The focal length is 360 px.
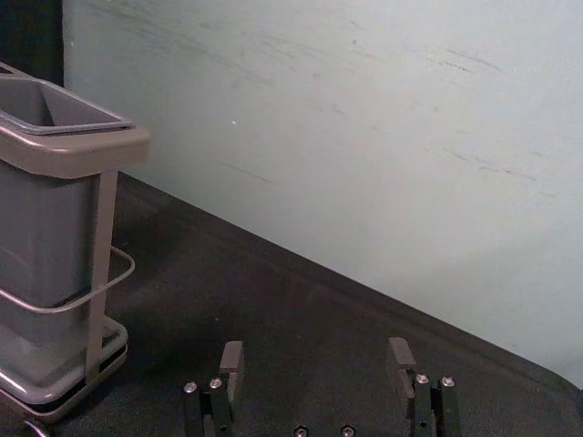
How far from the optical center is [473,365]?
36.8cm

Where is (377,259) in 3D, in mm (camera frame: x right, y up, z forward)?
(187, -86, 776)

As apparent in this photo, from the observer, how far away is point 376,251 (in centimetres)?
76.9

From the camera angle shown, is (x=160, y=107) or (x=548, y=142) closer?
(x=548, y=142)

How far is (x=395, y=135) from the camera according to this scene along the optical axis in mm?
663

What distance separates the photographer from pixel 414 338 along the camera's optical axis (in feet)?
1.24

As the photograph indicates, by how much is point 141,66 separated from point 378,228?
627mm

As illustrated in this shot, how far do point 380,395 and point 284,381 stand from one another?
3.35 inches

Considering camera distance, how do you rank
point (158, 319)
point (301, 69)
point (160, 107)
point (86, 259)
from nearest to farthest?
point (86, 259)
point (158, 319)
point (301, 69)
point (160, 107)

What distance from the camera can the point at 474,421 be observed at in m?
0.32

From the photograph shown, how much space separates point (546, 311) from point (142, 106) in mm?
961

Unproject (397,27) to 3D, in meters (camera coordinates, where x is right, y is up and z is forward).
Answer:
(0.179, 0.322, 0.596)

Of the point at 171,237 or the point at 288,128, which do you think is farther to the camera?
the point at 288,128

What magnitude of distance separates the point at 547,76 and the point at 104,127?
2.106ft

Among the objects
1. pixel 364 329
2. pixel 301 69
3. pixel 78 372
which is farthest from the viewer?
pixel 301 69

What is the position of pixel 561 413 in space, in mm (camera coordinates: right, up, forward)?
(270, -194, 356)

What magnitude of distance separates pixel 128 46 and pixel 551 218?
91.0cm

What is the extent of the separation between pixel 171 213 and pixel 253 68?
0.40 meters

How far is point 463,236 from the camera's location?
2.263 feet

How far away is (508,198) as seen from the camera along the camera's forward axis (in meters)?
0.63

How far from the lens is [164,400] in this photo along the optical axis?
0.828 feet

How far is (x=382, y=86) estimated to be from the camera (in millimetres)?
640

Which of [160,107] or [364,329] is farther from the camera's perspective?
[160,107]
